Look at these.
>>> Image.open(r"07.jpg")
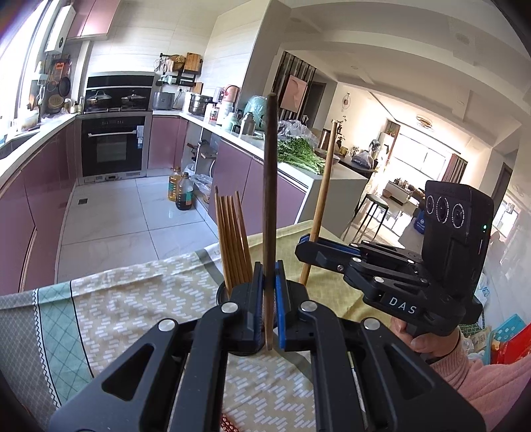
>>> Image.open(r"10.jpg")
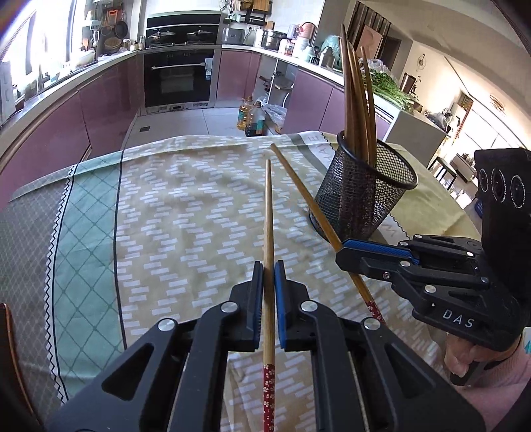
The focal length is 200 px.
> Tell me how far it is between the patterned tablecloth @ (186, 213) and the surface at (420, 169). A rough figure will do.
Straight line: 0.5 metres.
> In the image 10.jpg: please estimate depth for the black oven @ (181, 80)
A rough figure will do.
1.7 metres from the camera.
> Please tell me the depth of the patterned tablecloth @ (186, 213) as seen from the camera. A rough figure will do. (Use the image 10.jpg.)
0.2 metres or so.
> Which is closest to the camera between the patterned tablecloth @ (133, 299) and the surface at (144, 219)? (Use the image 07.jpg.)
That's the patterned tablecloth @ (133, 299).
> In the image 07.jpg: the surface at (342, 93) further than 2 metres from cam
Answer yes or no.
yes
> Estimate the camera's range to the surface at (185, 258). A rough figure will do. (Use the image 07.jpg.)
It's about 0.4 metres away.
